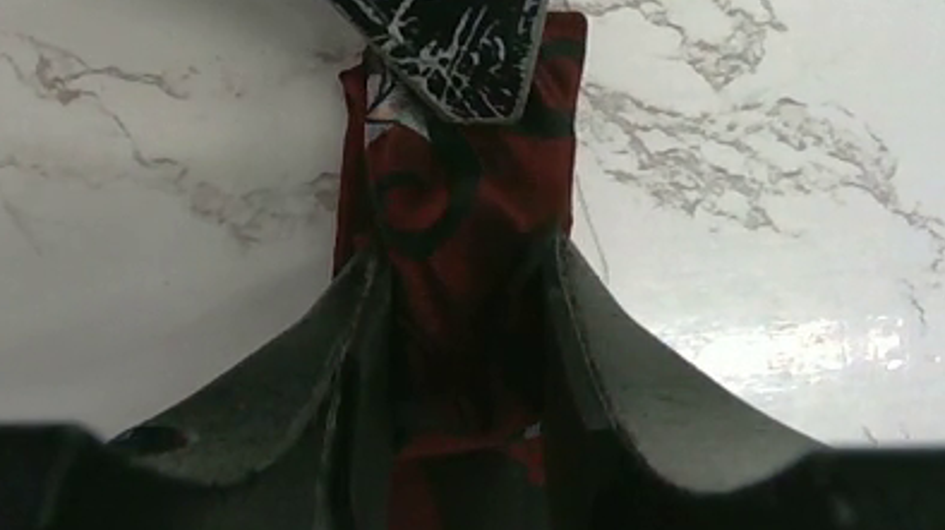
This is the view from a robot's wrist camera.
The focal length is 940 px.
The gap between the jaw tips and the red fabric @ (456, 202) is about 2 centimeters.
